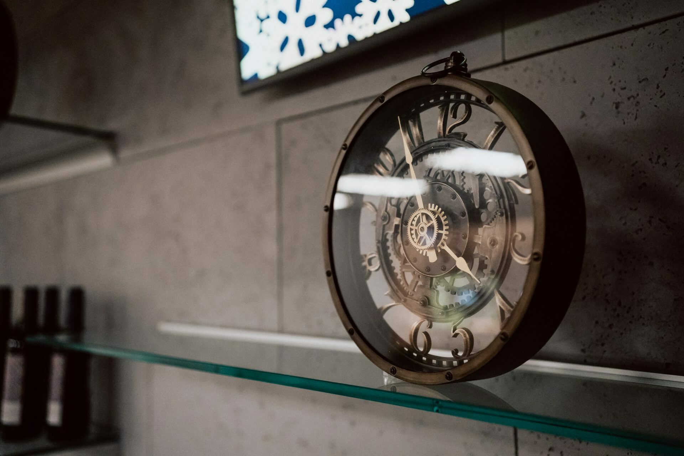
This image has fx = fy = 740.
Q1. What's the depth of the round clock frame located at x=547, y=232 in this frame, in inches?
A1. about 24.6 inches

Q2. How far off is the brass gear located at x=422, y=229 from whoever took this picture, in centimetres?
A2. about 72.3 centimetres

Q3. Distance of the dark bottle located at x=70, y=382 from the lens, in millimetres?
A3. about 1366 millimetres

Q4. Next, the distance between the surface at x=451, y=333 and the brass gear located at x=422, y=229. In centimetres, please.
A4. about 10.6 centimetres

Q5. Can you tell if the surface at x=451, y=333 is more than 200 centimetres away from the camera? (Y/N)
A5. N

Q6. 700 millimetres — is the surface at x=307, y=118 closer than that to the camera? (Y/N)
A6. N

